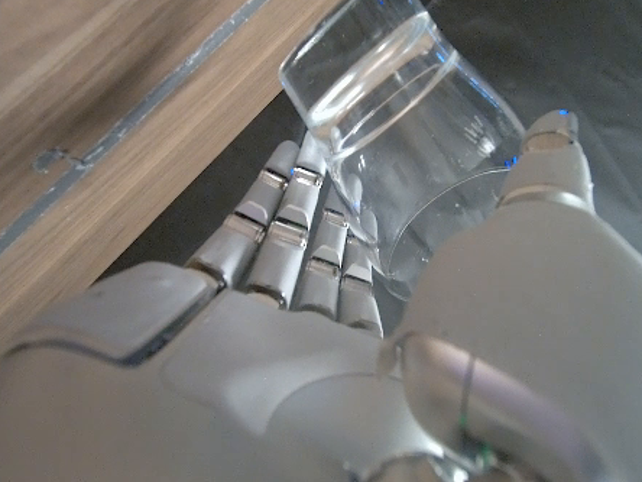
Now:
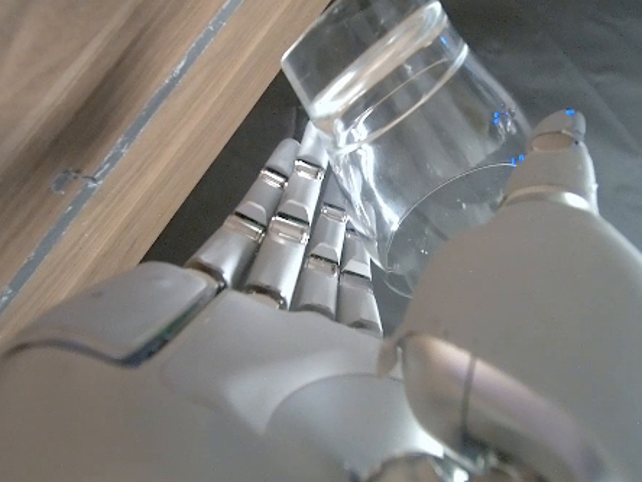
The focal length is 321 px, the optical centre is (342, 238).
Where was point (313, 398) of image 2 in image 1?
moved
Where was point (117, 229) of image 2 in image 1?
[104, 216]
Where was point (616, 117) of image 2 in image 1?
[621, 172]
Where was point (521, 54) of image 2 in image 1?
[535, 96]
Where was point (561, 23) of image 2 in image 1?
[577, 73]
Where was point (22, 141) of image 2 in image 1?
[2, 110]
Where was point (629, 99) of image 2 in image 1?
[635, 156]
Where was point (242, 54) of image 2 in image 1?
[260, 54]
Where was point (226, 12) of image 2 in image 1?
[250, 8]
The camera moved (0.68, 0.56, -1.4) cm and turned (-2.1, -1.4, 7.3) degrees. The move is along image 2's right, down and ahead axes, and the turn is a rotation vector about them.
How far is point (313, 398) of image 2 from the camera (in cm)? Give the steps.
In image 1: it moved, so can't triangulate
Depth: about 6.1 cm
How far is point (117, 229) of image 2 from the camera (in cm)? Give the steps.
In image 1: (104, 216)
Lens distortion: small
With the camera's turn undone = (104, 216) rotated by (2.1, 1.4, -7.3) degrees = (114, 234)
Parallax in y = 234 - 229 = 5 px, too small to triangulate
Depth: about 28.4 cm
